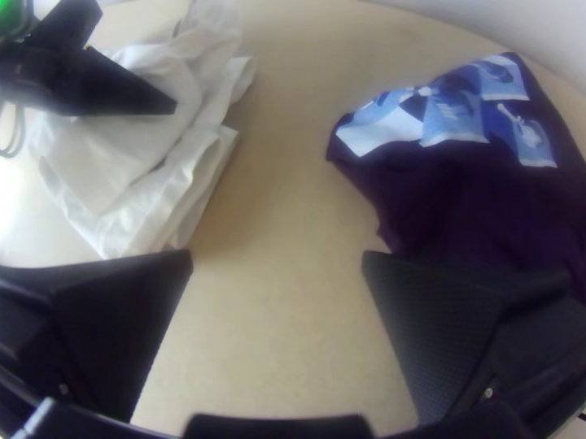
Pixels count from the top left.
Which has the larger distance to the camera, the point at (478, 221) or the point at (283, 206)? the point at (283, 206)
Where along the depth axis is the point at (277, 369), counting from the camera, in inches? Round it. approx. 8 inches
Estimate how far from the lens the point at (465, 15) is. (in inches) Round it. approx. 11 inches
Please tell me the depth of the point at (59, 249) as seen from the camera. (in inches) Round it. approx. 10 inches
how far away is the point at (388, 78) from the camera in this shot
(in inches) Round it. approx. 9 inches
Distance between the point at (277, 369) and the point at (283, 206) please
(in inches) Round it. approx. 5 inches
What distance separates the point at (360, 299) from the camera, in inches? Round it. approx. 8 inches
